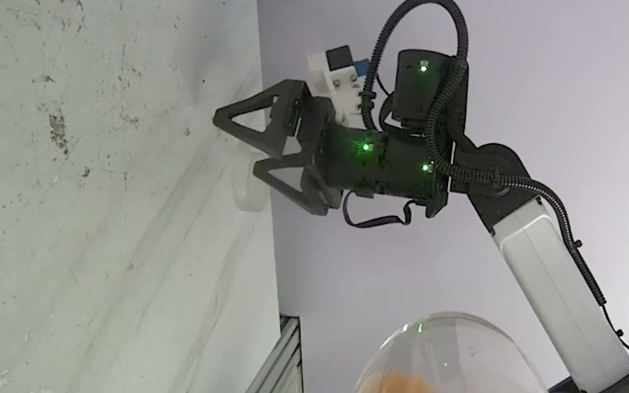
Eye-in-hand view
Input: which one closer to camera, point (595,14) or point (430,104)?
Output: Point (430,104) is nearer.
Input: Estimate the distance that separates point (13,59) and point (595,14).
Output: That's roughly 23.6 in.
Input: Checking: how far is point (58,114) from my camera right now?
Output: Around 15.3 in.
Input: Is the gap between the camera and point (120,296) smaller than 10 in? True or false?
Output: false
